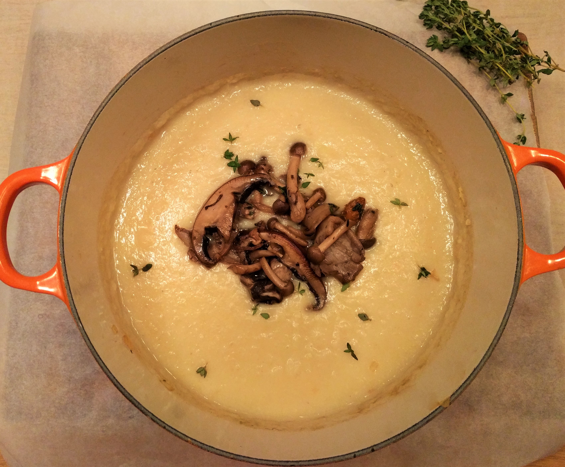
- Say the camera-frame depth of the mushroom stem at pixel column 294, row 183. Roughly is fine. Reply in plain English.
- The mushroom stem at pixel column 294, row 183 is at a depth of 0.28m.
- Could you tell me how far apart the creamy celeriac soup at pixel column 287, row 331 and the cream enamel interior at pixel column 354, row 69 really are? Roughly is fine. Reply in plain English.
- The segment joining the creamy celeriac soup at pixel column 287, row 331 and the cream enamel interior at pixel column 354, row 69 has a length of 0.16m.
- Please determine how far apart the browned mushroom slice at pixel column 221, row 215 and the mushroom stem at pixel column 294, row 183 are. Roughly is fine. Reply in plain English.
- Measured in 3D, the distance from the browned mushroom slice at pixel column 221, row 215 to the mushroom stem at pixel column 294, row 183 is 0.05m.
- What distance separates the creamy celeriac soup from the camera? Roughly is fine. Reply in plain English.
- The estimated depth of the creamy celeriac soup from the camera is 0.28m.
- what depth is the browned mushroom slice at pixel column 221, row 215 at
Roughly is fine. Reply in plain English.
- The image puts the browned mushroom slice at pixel column 221, row 215 at a depth of 0.28m.
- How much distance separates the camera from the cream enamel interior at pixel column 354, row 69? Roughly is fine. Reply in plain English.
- The cream enamel interior at pixel column 354, row 69 lies at roughly 0.29m from the camera.
